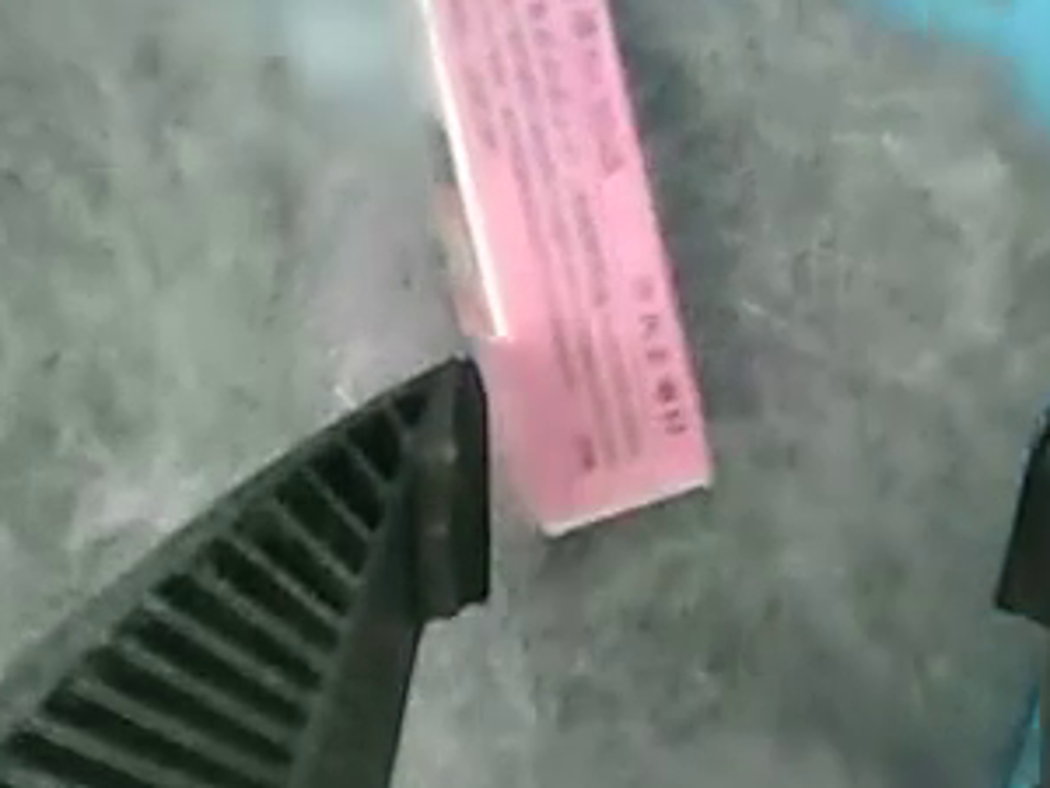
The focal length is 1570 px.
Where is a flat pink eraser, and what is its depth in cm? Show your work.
Pixel: (554, 225)
Edge pixels: (444, 227), (645, 180)
Apparent size = √((645 - 444)² + (227 - 180)²) = 206 px
Real size ≈ 1.8 cm
Distance = focal length × real size / apparent size = 1570 × 1.8 / 206 = 13.7 cm
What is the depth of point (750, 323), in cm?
14.9
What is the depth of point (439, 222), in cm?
14.3
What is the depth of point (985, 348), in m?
0.153
